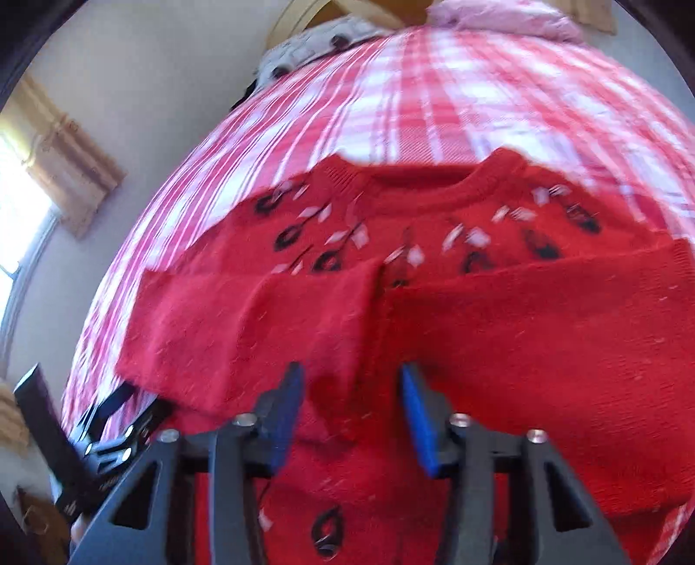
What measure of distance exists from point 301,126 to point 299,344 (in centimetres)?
32.9

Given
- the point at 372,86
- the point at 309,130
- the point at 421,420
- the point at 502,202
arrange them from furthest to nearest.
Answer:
1. the point at 372,86
2. the point at 309,130
3. the point at 502,202
4. the point at 421,420

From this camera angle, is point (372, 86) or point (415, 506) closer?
point (415, 506)

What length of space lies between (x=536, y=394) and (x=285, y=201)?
0.218m

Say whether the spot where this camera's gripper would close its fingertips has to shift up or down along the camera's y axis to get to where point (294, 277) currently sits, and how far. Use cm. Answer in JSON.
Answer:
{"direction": "up", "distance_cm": 5.0}

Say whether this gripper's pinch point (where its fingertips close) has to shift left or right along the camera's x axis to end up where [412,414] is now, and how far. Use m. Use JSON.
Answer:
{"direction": "right", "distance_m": 0.023}

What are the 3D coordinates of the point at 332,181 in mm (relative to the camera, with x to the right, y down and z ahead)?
(-14, -91, 193)

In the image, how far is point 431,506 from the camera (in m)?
0.084

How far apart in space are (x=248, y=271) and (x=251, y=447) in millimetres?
150

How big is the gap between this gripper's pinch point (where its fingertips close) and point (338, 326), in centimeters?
2.4

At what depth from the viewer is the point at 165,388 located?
15.4cm

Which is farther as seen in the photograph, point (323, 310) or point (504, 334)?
point (323, 310)

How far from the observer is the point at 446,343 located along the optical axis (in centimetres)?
11.7

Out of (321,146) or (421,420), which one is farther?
(321,146)

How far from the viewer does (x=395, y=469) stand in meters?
0.097

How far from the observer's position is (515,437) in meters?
0.068

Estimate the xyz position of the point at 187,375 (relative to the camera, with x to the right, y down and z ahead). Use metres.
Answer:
(-0.111, 0.051, 0.152)

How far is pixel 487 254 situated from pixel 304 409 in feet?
0.404

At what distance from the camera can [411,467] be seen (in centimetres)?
9.5

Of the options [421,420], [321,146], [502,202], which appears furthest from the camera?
[321,146]

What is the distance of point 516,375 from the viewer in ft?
0.317

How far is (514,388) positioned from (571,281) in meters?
0.061

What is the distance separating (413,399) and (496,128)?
243 millimetres

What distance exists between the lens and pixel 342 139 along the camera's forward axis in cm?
24.9

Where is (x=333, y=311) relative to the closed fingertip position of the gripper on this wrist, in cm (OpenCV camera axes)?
(-1.0, -3.0, 0.8)

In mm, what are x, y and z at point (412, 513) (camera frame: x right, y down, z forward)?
(27, 91, 84)

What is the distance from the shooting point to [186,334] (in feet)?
0.555
